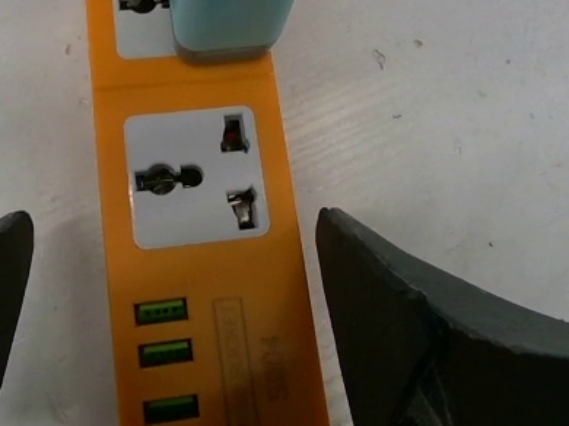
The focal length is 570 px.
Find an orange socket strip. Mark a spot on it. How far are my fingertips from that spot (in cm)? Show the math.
Where the fingertips would meet: pixel (176, 224), depth ≈ 14.8 cm
Orange socket strip: pixel (251, 374), depth ≈ 13.1 cm
Ahead = object depth - fingertip depth = 13.1 - 14.8 = -1.7 cm
Right of the fingertips ≈ 1.8 cm
Down from the fingertips ≈ 3.2 cm
Distance = √(ahead² + right² + down²) = √((-1.7)² + 1.8² + 3.2²) = 4.0 cm
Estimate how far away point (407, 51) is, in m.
0.190
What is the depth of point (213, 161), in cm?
14.0
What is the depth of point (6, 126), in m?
0.173
